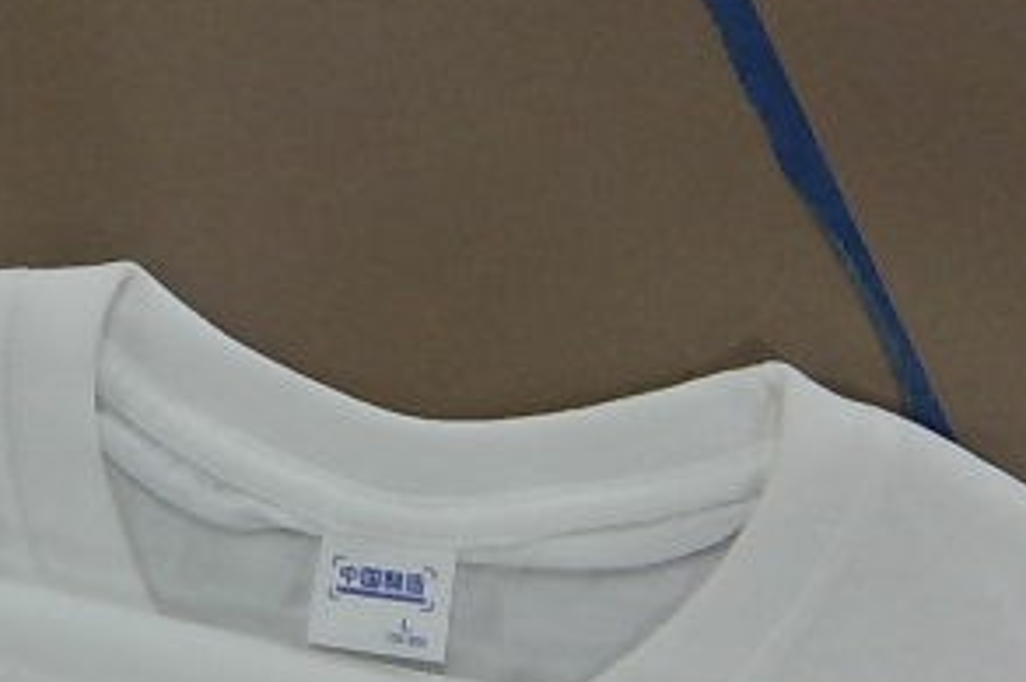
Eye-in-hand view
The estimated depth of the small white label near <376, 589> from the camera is 356 mm.
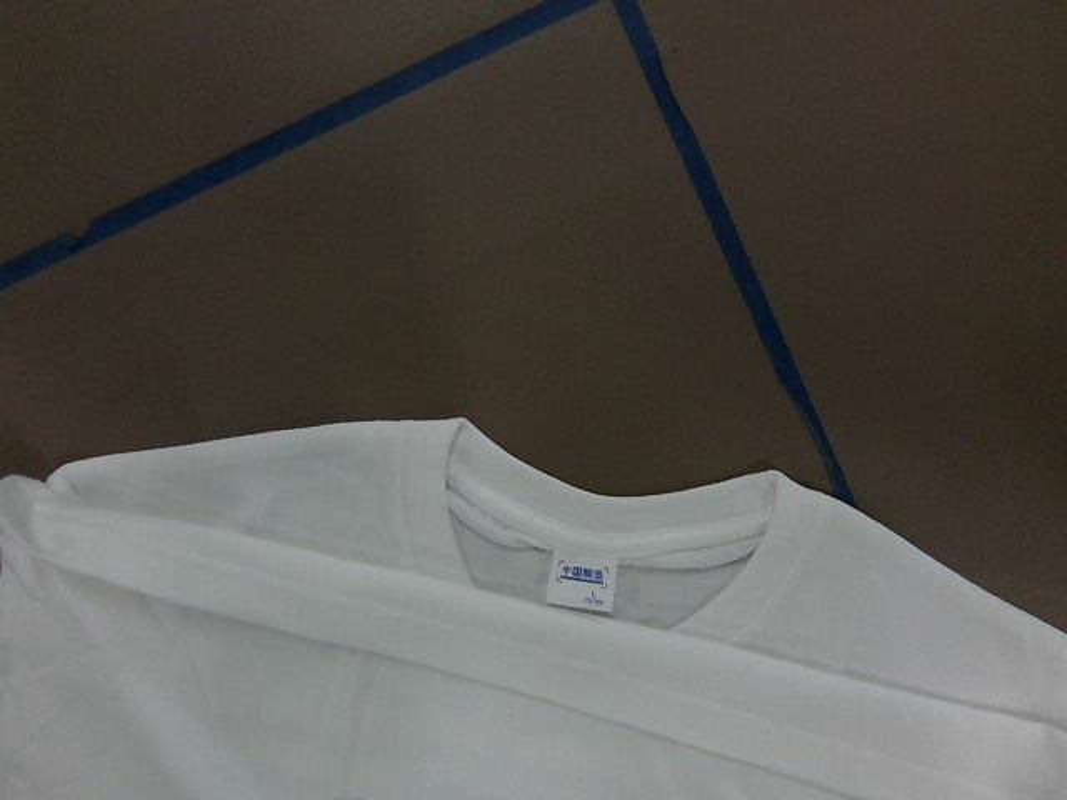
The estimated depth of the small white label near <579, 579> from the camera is 353 mm.
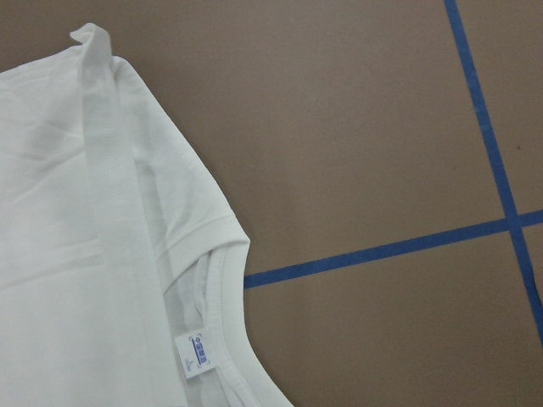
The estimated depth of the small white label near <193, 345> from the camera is 289 mm.
